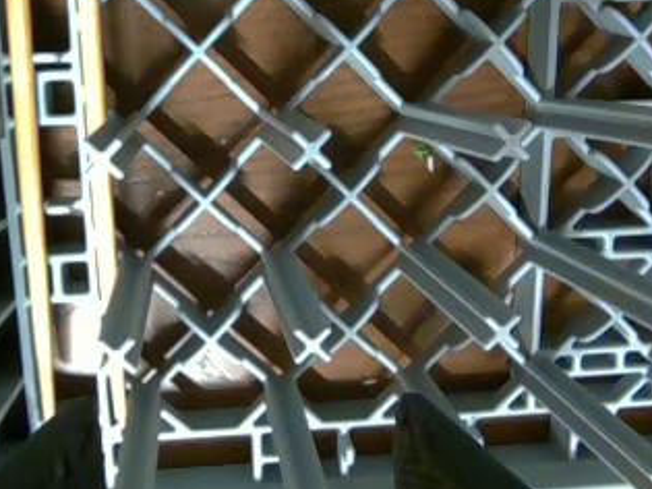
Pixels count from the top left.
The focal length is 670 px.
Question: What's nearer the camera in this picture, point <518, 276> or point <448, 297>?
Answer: Point <448, 297>

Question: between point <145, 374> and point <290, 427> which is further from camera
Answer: Point <145, 374>

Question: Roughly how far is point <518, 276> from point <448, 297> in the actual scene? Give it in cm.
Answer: Approximately 6.8cm

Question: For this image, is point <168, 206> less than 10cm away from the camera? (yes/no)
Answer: No

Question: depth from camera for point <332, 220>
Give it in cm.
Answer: Approximately 24.8cm

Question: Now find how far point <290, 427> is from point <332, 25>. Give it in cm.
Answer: Approximately 14.1cm

